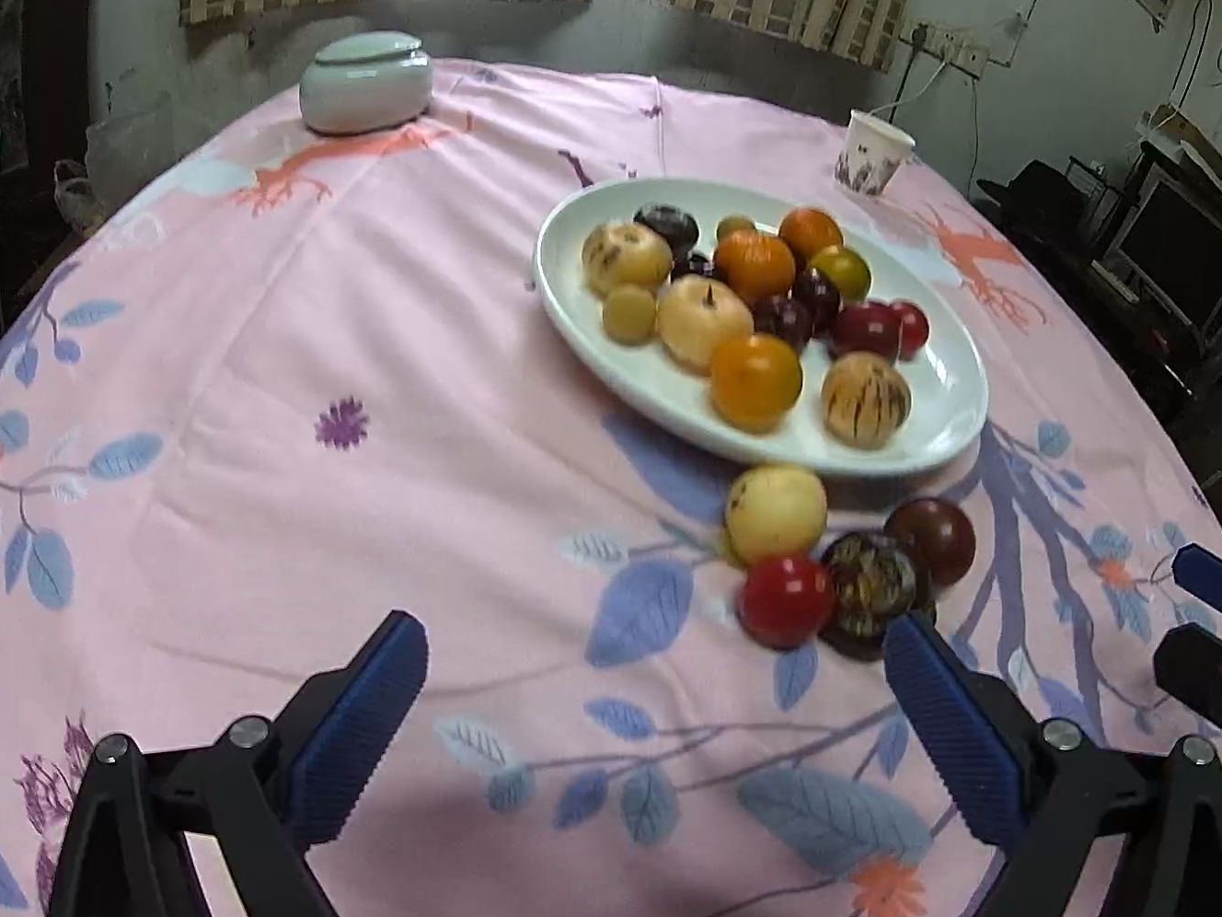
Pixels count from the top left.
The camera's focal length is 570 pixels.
Suppose you skip the dark wrinkled fruit at 778,315 except when it is farther from the camera than the red cherry tomato at 789,597. Do you skip the dark wrinkled fruit at 778,315?

No.

In 'the red cherry tomato at 789,597 is ___ the camera than the dark wrinkled fruit at 778,315', which phrase, farther from or closer to, would make the sentence right?

Closer to.

